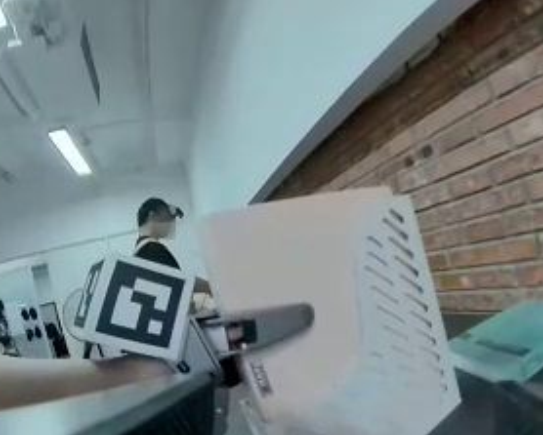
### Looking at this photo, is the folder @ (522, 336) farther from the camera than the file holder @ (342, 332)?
yes

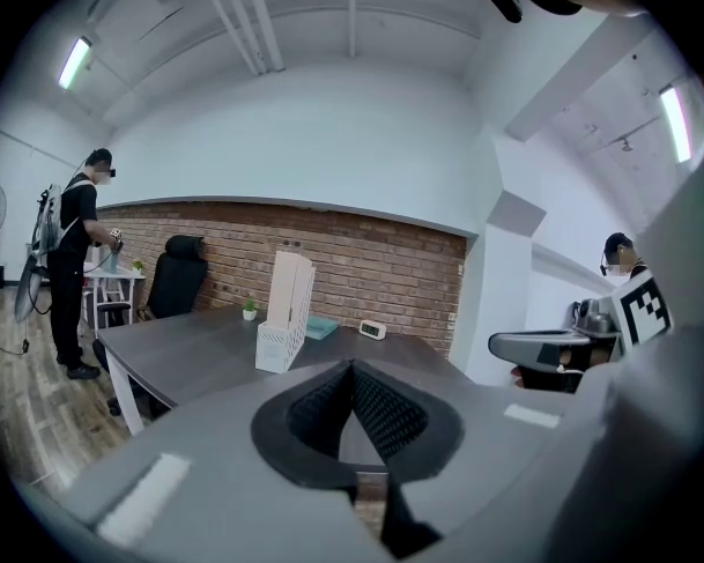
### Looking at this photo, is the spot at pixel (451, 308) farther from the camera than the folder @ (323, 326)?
yes

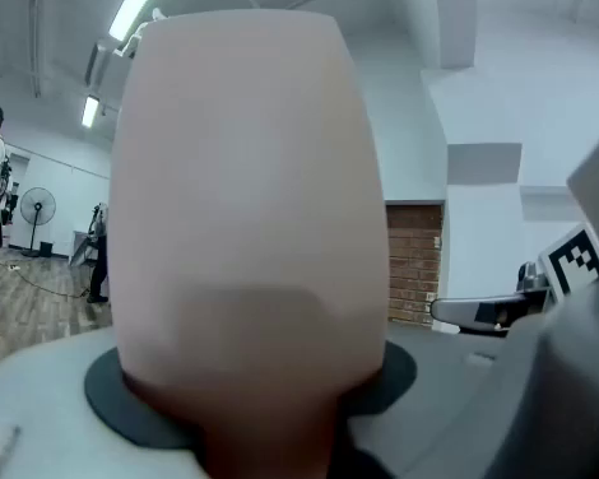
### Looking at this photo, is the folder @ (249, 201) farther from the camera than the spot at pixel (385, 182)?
no

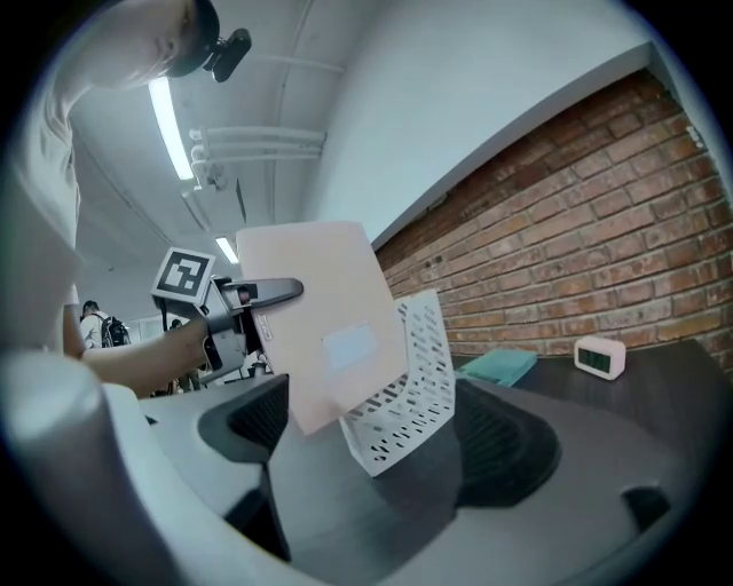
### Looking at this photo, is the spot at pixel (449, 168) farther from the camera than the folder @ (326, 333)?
yes

